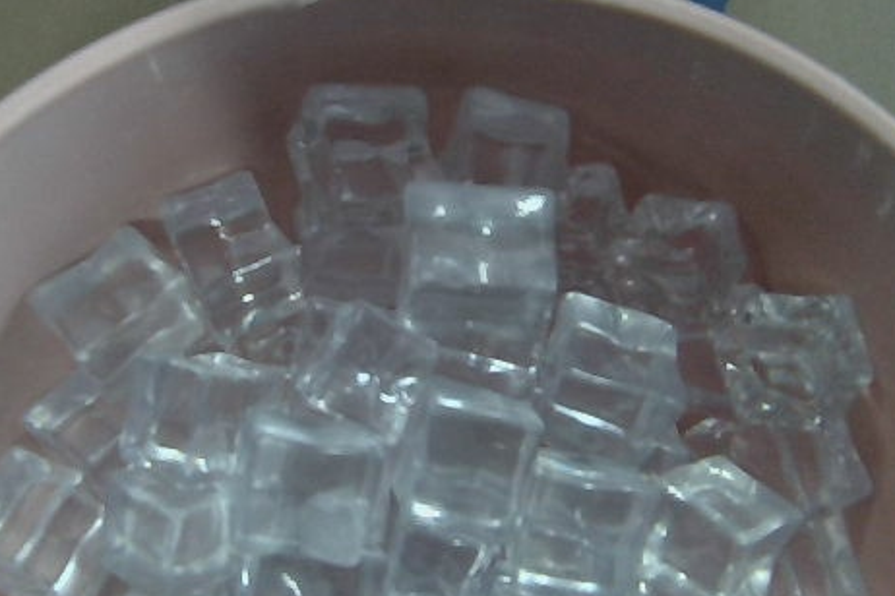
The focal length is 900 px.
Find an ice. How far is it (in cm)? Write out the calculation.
Location: (121, 302)
Edge pixels: (68, 346), (179, 271)
Span in pixels = √((179 − 68)² + (346 − 271)²) = 134 px
Actual span ≈ 2.5 cm
Distance = focal length × actual span ÷ span in pixels = 900 × 2.5 ÷ 134 = 16.8 cm
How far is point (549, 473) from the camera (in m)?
0.164
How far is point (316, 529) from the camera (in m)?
0.161
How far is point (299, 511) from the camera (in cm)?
16.2
